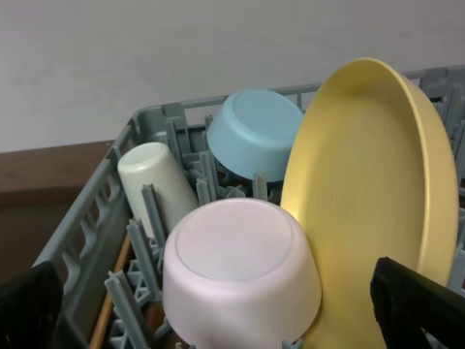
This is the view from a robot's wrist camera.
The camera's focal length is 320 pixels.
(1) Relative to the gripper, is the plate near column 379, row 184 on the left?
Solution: no
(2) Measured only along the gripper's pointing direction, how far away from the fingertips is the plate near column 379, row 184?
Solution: 9.5 cm
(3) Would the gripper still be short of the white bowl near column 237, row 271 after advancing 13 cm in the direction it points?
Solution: no
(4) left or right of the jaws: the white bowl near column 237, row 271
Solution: right
